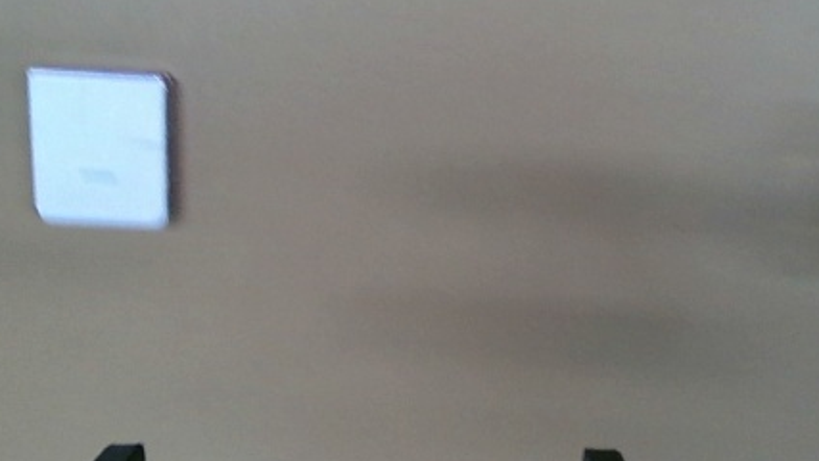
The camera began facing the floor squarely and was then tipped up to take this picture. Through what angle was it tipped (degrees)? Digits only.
17
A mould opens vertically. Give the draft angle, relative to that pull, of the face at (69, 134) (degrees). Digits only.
89
